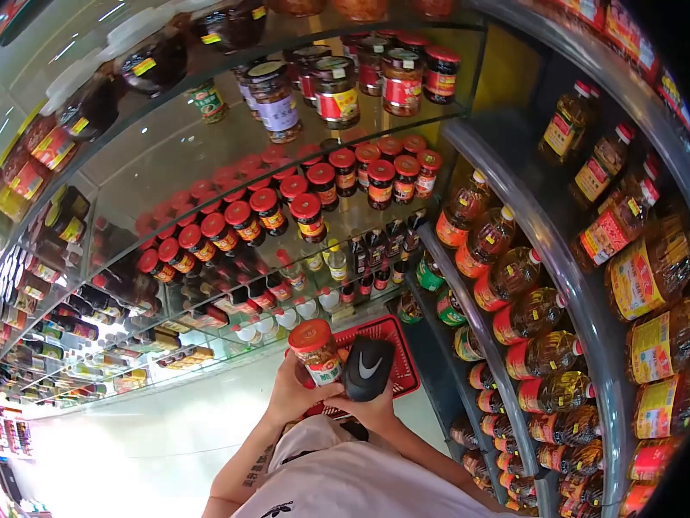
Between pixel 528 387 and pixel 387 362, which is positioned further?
pixel 528 387

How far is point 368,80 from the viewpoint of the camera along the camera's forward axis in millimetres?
436

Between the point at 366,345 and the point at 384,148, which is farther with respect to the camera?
the point at 384,148

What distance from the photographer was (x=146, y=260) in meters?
0.533

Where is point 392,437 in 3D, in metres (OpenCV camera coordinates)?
(0.090, 0.299, 0.372)

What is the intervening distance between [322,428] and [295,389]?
23.4 centimetres

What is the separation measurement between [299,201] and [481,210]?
0.431m

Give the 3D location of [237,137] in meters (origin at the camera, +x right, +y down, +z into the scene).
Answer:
(-0.316, -0.374, 0.696)

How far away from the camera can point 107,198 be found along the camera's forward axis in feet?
1.906

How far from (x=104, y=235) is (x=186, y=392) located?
159.3cm

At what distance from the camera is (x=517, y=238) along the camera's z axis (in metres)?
0.522

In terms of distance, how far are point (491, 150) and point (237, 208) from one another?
557 millimetres

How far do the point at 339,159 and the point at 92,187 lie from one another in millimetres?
662

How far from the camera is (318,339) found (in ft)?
1.205

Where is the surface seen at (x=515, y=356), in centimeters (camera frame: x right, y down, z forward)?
(45.1, 24.2, 54.9)

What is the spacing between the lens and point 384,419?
0.380m

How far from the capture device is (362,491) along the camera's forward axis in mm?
232

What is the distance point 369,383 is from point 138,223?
73.5cm

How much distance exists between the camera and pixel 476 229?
60.0 centimetres

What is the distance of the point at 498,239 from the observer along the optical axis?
530 millimetres
